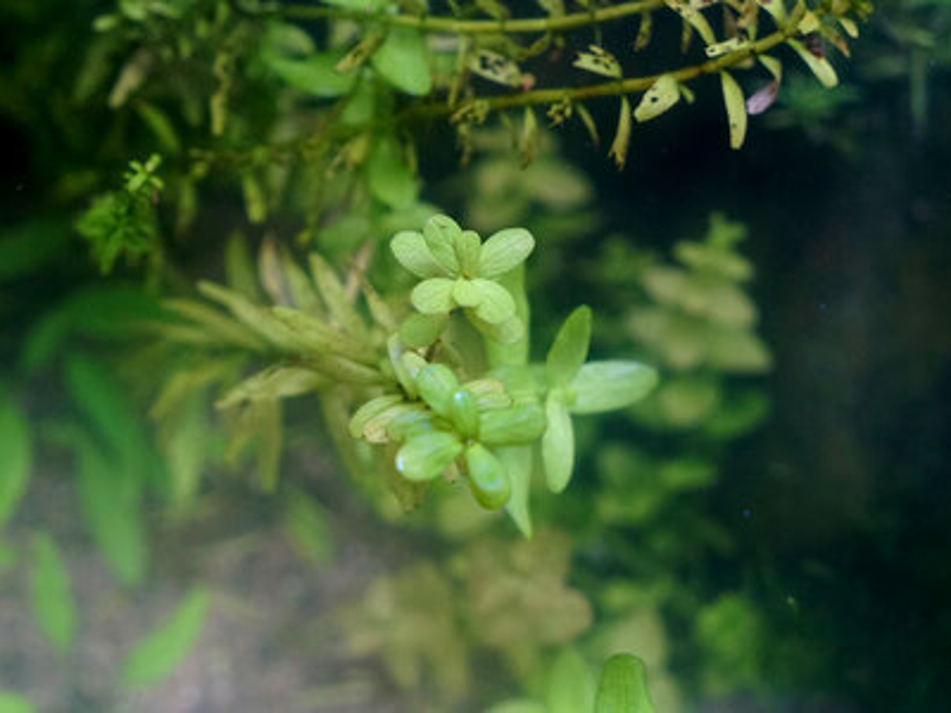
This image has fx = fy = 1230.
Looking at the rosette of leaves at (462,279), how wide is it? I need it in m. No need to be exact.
around 0.02 m
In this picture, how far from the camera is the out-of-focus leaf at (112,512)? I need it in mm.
around 345 mm
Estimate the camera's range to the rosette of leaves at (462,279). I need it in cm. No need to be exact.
around 22 cm
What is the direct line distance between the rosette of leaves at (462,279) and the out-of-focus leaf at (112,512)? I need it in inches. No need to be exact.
around 7 in
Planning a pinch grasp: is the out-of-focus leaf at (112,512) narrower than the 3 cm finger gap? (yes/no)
yes
